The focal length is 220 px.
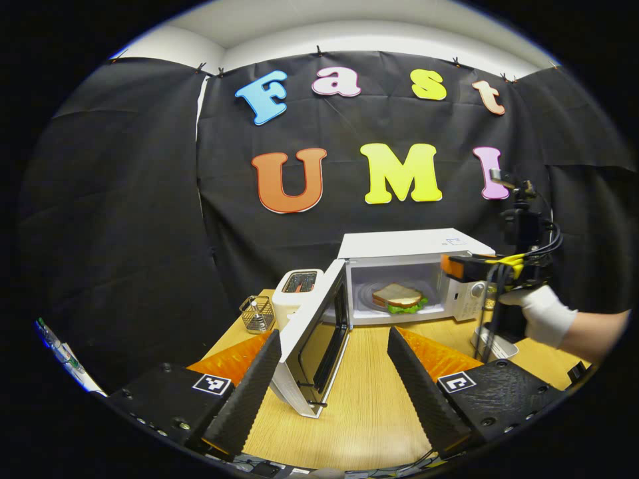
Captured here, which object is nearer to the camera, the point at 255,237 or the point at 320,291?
the point at 320,291

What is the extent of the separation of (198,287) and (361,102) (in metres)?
1.14

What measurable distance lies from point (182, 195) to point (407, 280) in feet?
3.01

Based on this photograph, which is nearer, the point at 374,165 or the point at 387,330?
the point at 387,330

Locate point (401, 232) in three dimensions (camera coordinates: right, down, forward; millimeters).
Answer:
(278, -28, 682)

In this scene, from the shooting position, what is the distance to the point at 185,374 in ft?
0.22

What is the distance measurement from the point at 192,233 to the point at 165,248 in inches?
5.50

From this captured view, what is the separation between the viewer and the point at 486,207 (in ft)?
2.37

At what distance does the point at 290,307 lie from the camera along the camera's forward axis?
18.52 inches

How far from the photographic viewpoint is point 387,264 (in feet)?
1.55

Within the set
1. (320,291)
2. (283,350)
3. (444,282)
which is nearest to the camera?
(283,350)

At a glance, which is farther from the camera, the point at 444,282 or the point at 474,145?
the point at 474,145

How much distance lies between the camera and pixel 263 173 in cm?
81.8

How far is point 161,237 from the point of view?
0.64 meters

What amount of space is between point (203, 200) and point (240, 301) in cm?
55.1

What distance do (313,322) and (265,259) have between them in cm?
64.4

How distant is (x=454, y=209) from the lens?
0.77 meters

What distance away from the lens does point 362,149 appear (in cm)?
78.8

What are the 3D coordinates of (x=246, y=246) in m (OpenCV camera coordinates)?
(-0.314, 0.033, 0.876)

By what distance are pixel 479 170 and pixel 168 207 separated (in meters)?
1.31

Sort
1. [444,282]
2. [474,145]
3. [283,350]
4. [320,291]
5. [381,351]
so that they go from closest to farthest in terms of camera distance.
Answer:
1. [283,350]
2. [320,291]
3. [381,351]
4. [444,282]
5. [474,145]

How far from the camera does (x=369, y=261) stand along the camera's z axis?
479 mm

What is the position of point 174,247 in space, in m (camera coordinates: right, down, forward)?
(-0.565, 0.034, 0.690)
